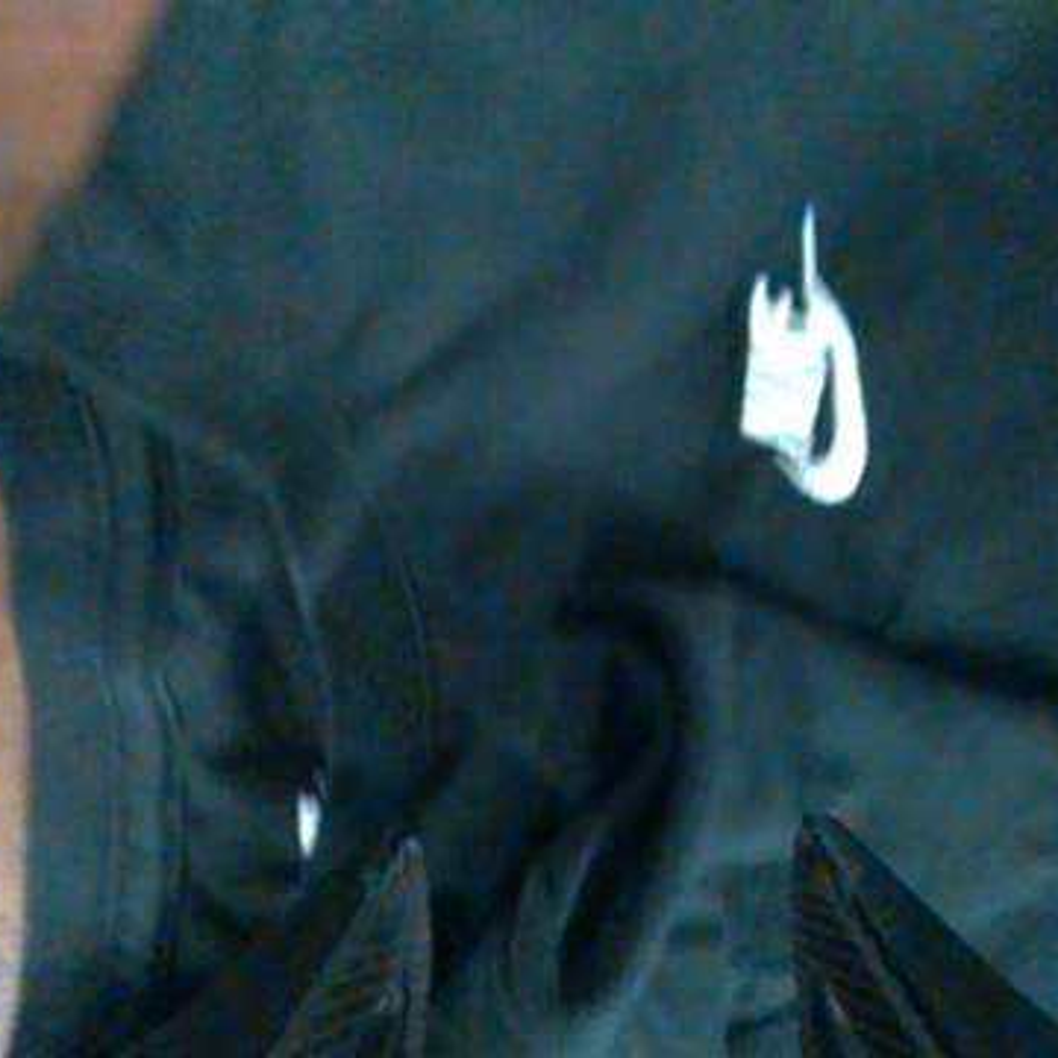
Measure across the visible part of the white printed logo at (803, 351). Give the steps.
Physical size ≈ 5.1 cm
Opposite edges: (803, 224), (803, 492)
Size in pixels = 492 - 224 = 268 px
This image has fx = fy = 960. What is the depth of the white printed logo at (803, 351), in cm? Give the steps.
Depth = focal length * physical size / size in pixels = 960 * 5.1 / 268 = 18.3 cm
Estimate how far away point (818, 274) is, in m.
0.182
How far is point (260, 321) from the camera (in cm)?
16.7
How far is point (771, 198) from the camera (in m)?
0.181
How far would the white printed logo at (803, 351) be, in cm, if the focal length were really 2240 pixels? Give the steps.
Depth = focal length * physical size / size in pixels = 2240 * 5.1 / 268 = 42.6 cm
